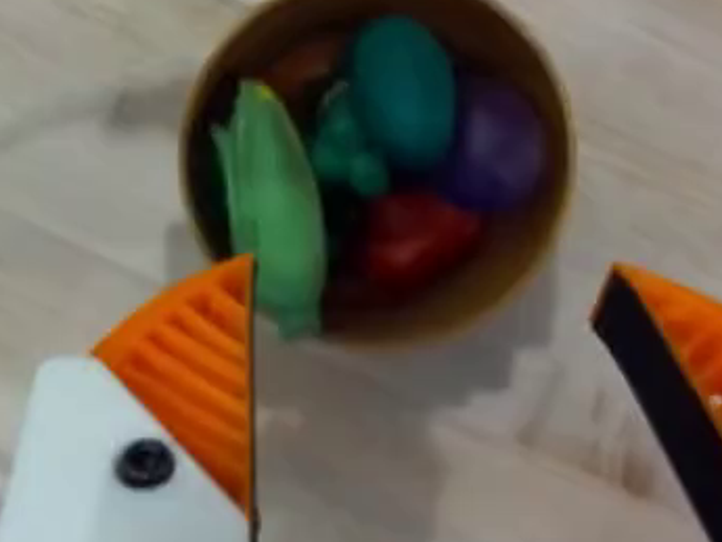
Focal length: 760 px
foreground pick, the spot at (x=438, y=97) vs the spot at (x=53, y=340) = spot at (x=438, y=97)
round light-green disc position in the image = Not found.
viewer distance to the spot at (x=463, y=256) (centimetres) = 33.7
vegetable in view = Yes.
